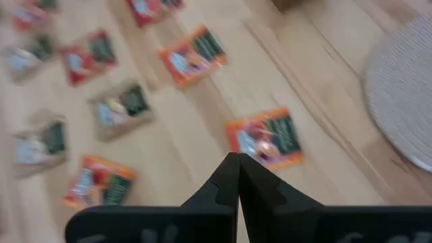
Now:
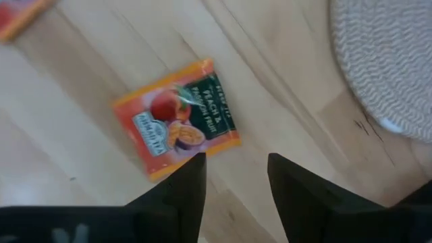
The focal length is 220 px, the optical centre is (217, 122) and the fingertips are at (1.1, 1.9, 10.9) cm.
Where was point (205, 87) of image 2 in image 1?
[282, 122]
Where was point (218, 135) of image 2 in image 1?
[288, 153]
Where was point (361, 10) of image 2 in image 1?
[384, 88]
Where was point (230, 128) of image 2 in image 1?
[297, 151]
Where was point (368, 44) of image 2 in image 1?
[392, 107]
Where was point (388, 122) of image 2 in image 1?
[417, 159]
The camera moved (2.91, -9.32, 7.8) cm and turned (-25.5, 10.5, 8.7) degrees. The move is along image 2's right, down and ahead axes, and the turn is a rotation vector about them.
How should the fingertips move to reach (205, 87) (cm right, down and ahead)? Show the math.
In image 1: (282, 122)
Lens distortion: small
Corrected for the turn = (282, 122) rotated by (25.5, -10.5, -8.7) degrees = (236, 11)
Shift in y = 11 - 87 = -76 px
Pixels from centre = 11 - 122 = -111 px
Depth = (focal length * move down - pixels from centre * move ahead) / shift = (220 * (-9.32) - (-111) * 7.8) / (-76) = (-2050.4 - (-865.8)) / (-76) = -1184.6 / (-76) = 15.6 cm
Right of the camera = (x - centre x) * depth / focal length = (205 - 217) * 15.6 / 220 = -0.9 cm
Down from the camera = (y - centre y) * depth / focal length = (87 - 122) * 15.6 / 220 = -2.5 cm
From the fingertips = (right, down, depth) - fingertips = (-0.9, -2.5, 15.6) - (1.1, 1.9, 10.9) = (-2.0, -4.4, 4.7) cm
Between the fingers? no
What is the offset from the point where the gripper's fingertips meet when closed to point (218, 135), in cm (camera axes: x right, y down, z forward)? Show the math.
In image 1: (288, 153)
Lens distortion: small
Corrected for the turn = (288, 153) rotated by (25.5, -10.5, -8.7) degrees = (244, 45)
Shift in y = 45 - 135 = -90 px
Pixels from centre = 45 - 122 = -77 px
Depth = (focal length * move down - pixels from centre * move ahead) / shift = (220 * (-9.32) - (-77) * 7.8) / (-90) = (-2050.4 - (-600.6)) / (-90) = -1449.8 / (-90) = 16.1 cm
Right of the camera = (x - centre x) * depth / focal length = (218 - 217) * 16.1 / 220 = 0.1 cm
Down from the camera = (y - centre y) * depth / focal length = (135 - 122) * 16.1 / 220 = 1.0 cm
From the fingertips = (right, down, depth) - fingertips = (0.1, 1.0, 16.1) - (1.1, 1.9, 10.9) = (-1.0, -0.9, 5.2) cm
Between the fingers? no
